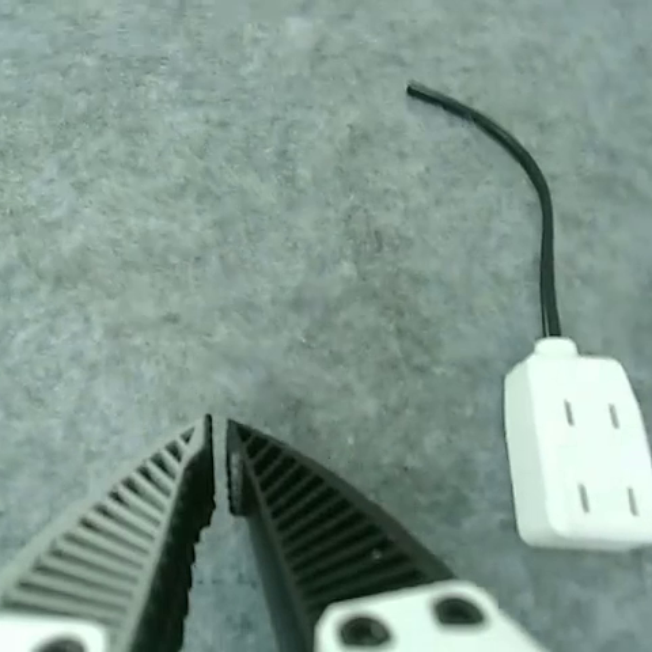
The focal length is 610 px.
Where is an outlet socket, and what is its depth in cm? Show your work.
Position in the image: (583, 455)
Edge pixels: (569, 340), (595, 549)
Apparent size = sqrt((595 - 569)**2 + (549 - 340)**2) = 211 px
Actual size ~ 5.7 cm
Depth = focal length * actual size / apparent size = 610 * 5.7 / 211 = 16.5 cm
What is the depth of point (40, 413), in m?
0.17
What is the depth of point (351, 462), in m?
0.17
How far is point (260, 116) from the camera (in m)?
0.23
